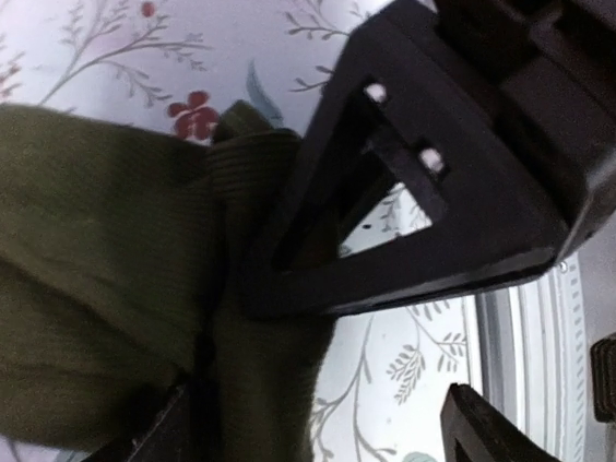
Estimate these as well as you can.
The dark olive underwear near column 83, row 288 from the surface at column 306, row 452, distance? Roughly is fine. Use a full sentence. The dark olive underwear near column 83, row 288 and the surface at column 306, row 452 sit about 8 cm from each other.
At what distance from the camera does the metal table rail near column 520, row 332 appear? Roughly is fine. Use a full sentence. The camera sees the metal table rail near column 520, row 332 at a depth of 19 cm.
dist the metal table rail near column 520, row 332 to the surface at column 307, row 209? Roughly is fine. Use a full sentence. The distance from the metal table rail near column 520, row 332 to the surface at column 307, row 209 is 17 cm.
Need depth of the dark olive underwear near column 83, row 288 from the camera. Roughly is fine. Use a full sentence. The photo places the dark olive underwear near column 83, row 288 at a depth of 8 cm.
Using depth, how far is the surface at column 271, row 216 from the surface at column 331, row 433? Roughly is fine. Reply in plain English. Straight-line distance, the surface at column 271, row 216 to the surface at column 331, row 433: 8 cm.
